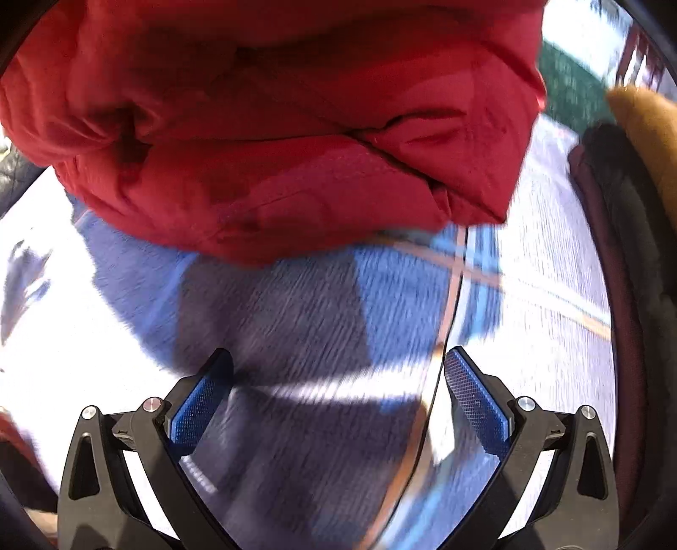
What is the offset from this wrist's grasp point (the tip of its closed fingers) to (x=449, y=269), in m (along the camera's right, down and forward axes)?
(0.062, -0.039, 0.004)

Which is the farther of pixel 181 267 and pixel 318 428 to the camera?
pixel 181 267

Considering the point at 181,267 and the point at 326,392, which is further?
the point at 181,267

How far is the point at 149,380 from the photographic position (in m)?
0.100

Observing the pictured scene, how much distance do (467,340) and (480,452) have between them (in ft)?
0.186

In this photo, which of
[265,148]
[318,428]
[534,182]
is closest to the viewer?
[265,148]

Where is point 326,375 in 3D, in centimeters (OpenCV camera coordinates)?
(-0.4, 4.4, 10.8)

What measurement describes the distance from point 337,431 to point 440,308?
0.251ft

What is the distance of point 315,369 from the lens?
0.358 feet

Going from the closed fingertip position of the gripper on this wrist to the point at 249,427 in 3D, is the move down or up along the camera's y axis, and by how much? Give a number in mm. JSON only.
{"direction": "down", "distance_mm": 31}

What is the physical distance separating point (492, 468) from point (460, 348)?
65 mm

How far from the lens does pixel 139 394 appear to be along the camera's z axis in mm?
96

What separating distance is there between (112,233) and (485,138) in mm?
231

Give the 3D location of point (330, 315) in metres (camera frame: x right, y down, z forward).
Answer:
(-0.002, 0.020, 0.122)

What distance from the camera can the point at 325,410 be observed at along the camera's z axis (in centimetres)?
10.0

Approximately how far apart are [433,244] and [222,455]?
0.154 m

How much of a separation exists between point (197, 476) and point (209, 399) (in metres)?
0.050

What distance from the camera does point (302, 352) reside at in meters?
0.113

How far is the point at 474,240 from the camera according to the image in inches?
5.56

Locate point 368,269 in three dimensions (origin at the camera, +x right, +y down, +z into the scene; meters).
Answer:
(0.017, -0.002, 0.133)

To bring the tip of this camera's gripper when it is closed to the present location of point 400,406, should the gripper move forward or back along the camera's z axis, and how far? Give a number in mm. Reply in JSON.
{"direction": "back", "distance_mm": 29}

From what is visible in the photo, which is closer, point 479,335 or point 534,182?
point 479,335

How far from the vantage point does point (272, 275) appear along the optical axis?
131 millimetres

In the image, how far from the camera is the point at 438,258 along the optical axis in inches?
5.36

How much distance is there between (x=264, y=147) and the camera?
0.071 meters

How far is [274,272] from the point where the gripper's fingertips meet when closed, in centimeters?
4.9

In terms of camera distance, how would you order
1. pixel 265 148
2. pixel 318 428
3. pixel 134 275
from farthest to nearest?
pixel 134 275, pixel 318 428, pixel 265 148
